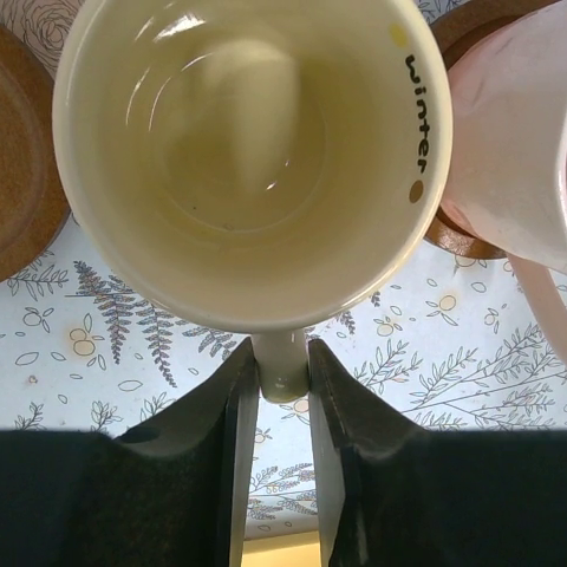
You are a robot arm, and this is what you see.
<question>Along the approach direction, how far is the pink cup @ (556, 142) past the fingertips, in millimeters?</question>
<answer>14 mm.</answer>
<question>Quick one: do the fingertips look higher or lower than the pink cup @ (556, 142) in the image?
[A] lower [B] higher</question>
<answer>[A]</answer>
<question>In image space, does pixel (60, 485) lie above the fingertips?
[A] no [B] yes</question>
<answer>[A]</answer>
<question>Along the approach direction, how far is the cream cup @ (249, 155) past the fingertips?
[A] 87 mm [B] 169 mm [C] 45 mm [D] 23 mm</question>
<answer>[C]</answer>
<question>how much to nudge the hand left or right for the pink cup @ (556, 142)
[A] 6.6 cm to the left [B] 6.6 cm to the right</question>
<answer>[B]</answer>
